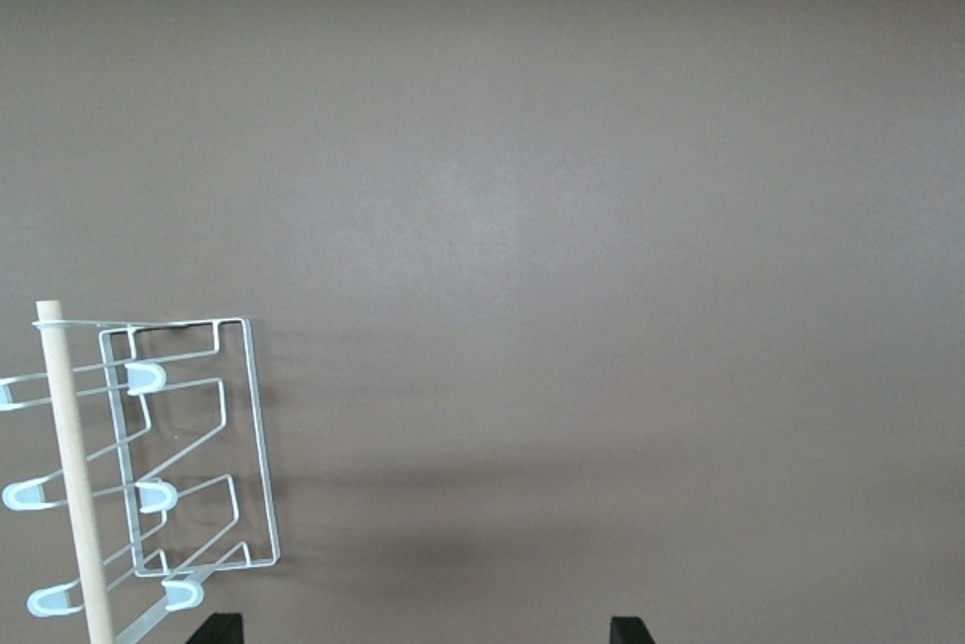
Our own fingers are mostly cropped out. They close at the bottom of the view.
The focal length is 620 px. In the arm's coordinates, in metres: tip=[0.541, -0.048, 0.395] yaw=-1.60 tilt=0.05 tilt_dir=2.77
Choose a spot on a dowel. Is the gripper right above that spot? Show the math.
Dowel: at (50, 311)
Spot straight below the gripper: (465, 401)
Offset right in the image ≈ -0.251 m
Offset up in the image ≈ 0.086 m
Image right, in the arm's axes = (cos(yaw), sin(yaw)) = (cos(-1.60), sin(-1.60)) = (-0.029, -1.000)
Image up, in the arm's axes = (-sin(yaw), cos(yaw)) = (1.000, -0.029)
Move = offset right × image right + offset up × image up = -0.251 × (-0.029, -1.000) + 0.086 × (1.000, -0.029) = (0.093, 0.249) m
Goal = tip + move = (0.541, -0.048) + (0.093, 0.249) = (0.634, 0.201) m
Distance to move = √(0.093² + 0.249²) = 0.266 m
Lined up (within 0.02 m)? 0.266 ≥ 0.02, so no
